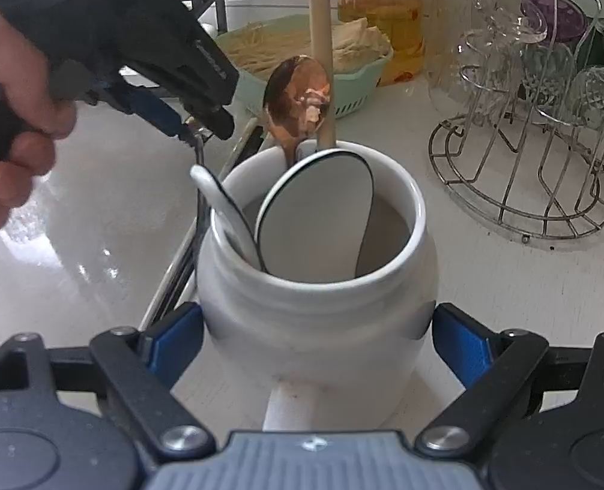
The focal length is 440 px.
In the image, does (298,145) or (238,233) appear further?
(298,145)

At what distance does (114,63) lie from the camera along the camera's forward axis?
193 mm

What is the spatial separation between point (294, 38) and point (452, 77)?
17.7cm

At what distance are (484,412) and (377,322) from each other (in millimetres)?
49

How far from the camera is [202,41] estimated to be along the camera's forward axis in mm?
200

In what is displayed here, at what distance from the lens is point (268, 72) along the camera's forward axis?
1.180 feet

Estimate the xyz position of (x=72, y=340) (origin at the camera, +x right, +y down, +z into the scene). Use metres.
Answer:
(-0.139, 0.061, 0.241)

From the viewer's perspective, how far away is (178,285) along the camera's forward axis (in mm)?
271

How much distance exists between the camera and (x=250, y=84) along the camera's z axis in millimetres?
333

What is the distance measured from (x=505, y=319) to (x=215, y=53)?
0.22m

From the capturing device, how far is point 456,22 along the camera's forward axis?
387mm

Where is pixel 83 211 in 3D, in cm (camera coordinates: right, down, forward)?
(-17.2, -2.3, 31.9)

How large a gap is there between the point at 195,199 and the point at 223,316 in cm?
22.2

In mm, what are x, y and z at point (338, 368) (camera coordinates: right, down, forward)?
(9, 33, 115)

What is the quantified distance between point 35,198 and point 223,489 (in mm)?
362

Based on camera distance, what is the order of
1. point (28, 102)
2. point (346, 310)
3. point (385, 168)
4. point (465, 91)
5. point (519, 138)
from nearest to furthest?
point (346, 310), point (385, 168), point (28, 102), point (519, 138), point (465, 91)

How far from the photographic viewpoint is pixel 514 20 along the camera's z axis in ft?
0.87

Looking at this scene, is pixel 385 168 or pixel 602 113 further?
pixel 602 113

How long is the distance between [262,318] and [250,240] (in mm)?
20

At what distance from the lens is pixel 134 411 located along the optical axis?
2.54 inches

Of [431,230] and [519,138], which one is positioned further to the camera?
[519,138]

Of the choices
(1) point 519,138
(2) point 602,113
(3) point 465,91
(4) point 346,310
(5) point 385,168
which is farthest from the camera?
(3) point 465,91

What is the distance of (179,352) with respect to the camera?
0.11m
